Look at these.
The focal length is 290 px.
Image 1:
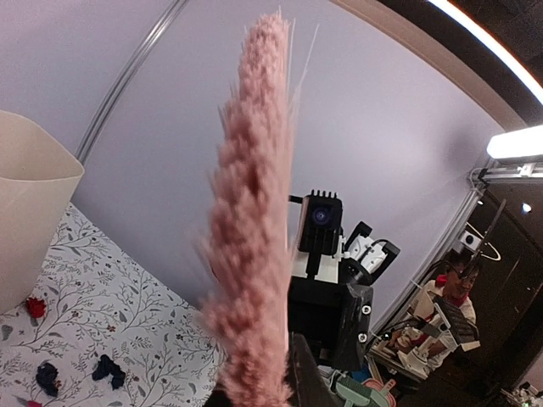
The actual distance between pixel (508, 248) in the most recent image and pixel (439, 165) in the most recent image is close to 439.2 cm.
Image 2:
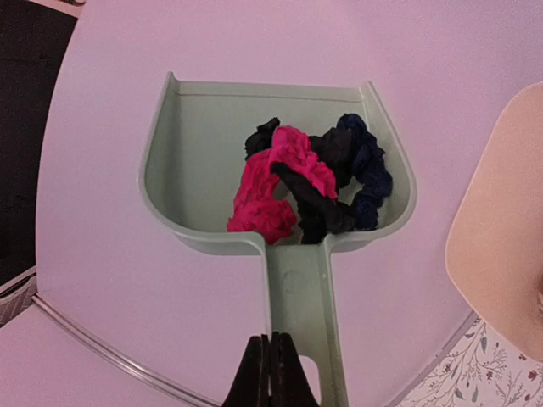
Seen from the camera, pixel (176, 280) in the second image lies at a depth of 51.8 cm.
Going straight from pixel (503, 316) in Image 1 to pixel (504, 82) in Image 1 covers 386.7 cm.
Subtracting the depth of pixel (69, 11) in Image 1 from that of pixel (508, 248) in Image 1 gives 299.5 cm.
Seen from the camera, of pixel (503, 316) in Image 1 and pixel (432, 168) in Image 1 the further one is pixel (503, 316) in Image 1.
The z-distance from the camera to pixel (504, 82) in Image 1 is 176.1 cm.
